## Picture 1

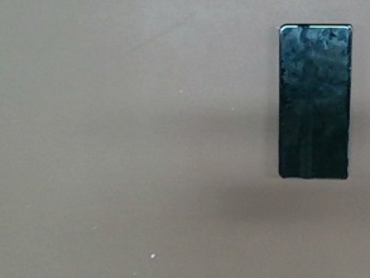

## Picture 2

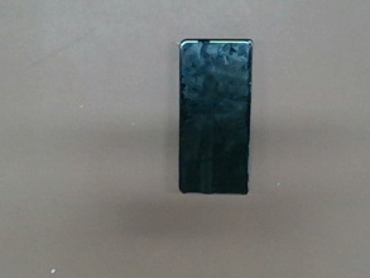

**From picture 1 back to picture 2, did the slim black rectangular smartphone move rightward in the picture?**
no

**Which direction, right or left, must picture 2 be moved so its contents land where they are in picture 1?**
right

